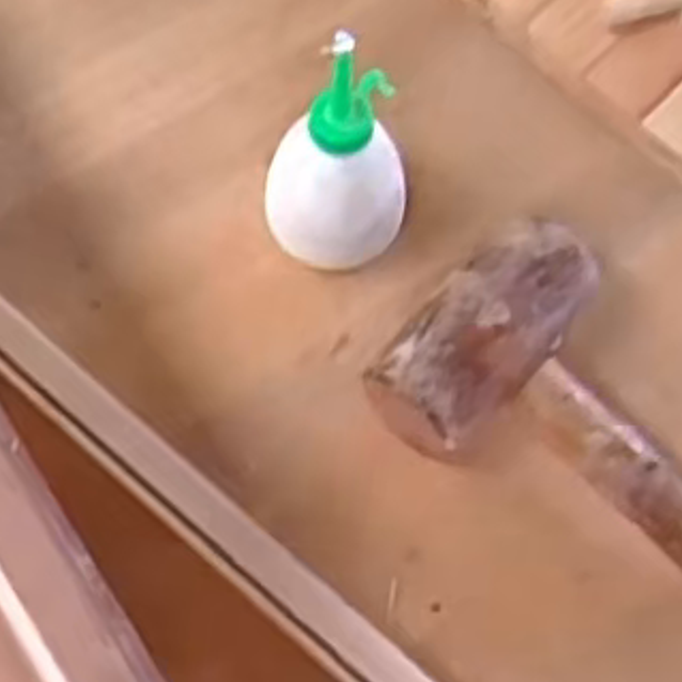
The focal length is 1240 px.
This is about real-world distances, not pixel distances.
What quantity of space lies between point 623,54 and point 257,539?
0.914 ft

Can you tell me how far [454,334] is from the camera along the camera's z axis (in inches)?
20.40

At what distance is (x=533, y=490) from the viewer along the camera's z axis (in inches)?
21.85

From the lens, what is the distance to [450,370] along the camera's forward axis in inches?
20.28

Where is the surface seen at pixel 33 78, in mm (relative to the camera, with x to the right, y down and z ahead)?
(-150, -128, 605)

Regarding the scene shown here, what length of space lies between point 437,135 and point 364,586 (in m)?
0.22

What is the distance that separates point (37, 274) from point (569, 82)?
0.27 m

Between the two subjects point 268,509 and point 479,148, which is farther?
point 479,148

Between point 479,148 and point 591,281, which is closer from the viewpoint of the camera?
point 591,281

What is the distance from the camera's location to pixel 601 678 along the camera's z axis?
54.6 cm

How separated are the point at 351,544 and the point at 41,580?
148 mm

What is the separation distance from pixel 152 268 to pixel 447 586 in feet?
0.66

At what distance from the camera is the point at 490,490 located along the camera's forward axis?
21.75 inches

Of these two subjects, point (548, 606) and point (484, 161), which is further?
point (484, 161)

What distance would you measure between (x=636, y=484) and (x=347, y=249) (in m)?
0.16

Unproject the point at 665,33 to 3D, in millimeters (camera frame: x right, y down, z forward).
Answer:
(149, -141, 584)

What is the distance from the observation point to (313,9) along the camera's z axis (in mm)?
629

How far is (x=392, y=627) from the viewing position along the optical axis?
21.22 inches

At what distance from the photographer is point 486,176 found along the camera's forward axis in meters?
0.61

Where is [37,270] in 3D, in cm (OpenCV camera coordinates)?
(-14.2, -3.3, 57.7)

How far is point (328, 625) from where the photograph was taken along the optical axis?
515 millimetres
